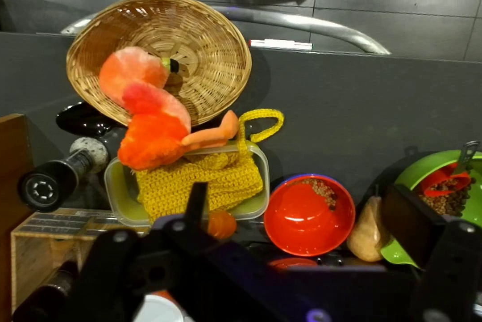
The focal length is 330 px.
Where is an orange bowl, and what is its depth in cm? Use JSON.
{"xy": [307, 228], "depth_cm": 55.2}
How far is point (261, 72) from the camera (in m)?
0.48
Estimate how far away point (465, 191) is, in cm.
51.1
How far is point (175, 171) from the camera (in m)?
0.48
